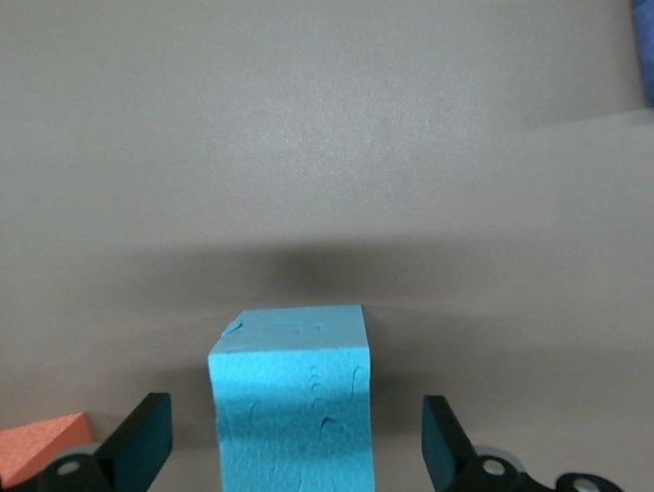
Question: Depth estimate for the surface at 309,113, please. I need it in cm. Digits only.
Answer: 20.1

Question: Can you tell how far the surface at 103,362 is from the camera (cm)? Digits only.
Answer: 21.4

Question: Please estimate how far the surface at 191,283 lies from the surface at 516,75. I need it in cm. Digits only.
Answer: 18.4

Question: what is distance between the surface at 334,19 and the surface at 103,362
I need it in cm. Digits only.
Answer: 20.2

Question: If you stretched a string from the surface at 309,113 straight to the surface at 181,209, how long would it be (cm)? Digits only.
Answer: 7.7

